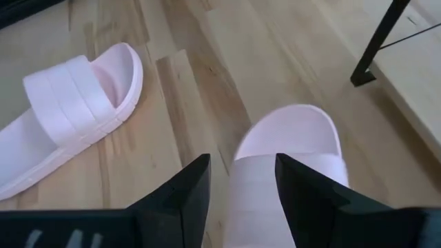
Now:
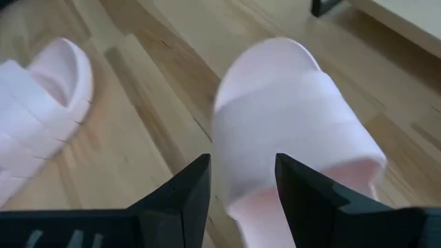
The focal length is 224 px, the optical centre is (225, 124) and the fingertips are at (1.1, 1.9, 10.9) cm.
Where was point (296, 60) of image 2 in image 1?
[321, 134]
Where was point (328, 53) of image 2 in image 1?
[354, 124]
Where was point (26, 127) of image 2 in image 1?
[83, 120]
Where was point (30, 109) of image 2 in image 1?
[89, 106]
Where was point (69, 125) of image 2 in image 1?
[115, 122]
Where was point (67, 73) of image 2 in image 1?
[123, 76]
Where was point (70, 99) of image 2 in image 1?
[121, 102]
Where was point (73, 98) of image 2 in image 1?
[123, 101]
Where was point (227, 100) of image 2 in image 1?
[247, 155]
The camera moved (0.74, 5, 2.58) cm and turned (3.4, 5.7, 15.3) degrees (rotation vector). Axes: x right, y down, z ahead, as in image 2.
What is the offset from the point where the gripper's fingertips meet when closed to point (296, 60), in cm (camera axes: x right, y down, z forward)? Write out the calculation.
In image 1: (321, 134)
Lens distortion: small
Without the rotation = (321, 134) rotated by (-3.4, -5.7, -15.3) degrees = (297, 125)
Shift in y = 125 − 60 = 65 px
Pixels from centre = 125 − 124 = 1 px
Depth = (focal length × move down − pixels from centre × move ahead) ÷ shift = (224 × 5 − 1 × 2.58) ÷ 65 = (1120 − 2.58) ÷ 65 = 1117.42 ÷ 65 = 17.2 cm
Right of the camera = (x − centre x) × depth ÷ focal length = (296 − 225) × 17.2 ÷ 224 = 5.5 cm
Down from the camera = (y − centre y) × depth ÷ focal length = (60 − 124) × 17.2 ÷ 224 = -4.9 cm
From the fingertips = (right, down, depth) − fingertips = (5.5, -4.9, 17.2) − (1.1, 1.9, 10.9) = (4.4, -6.8, 6.3) cm
Between the fingers? no
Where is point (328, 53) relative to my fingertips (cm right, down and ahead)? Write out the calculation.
In image 1: (354, 124)
Lens distortion: small
Without the rotation = (354, 124) rotated by (-3.4, -5.7, -15.3) degrees = (323, 107)
Shift in y = 107 − 53 = 54 px
Pixels from centre = 107 − 124 = -17 px
Depth = (focal length × move down − pixels from centre × move ahead) ÷ shift = (224 × 5 − (-17) × 2.58) ÷ 54 = (1120 − (-43.86)) ÷ 54 = 1163.86 ÷ 54 = 21.6 cm
Right of the camera = (x − centre x) × depth ÷ focal length = (328 − 225) × 21.6 ÷ 224 = 9.9 cm
Down from the camera = (y − centre y) × depth ÷ focal length = (53 − 124) × 21.6 ÷ 224 = -6.8 cm
From the fingertips = (right, down, depth) − fingertips = (9.9, -6.8, 21.6) − (1.1, 1.9, 10.9) = (8.8, -8.7, 10.7) cm
Between the fingers? no
